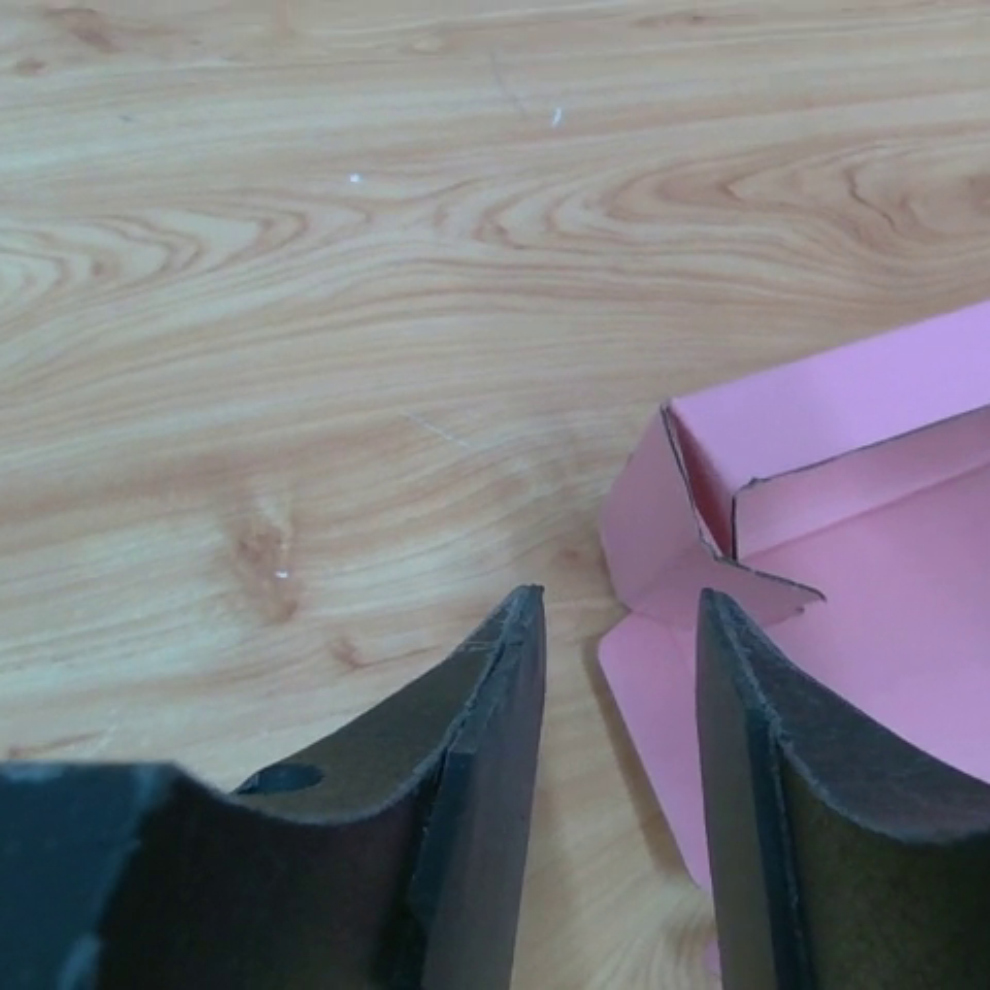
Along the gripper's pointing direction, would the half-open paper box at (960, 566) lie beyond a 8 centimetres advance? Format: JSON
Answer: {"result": false}
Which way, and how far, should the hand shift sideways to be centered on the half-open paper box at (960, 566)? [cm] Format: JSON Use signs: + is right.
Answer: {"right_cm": 8.9}
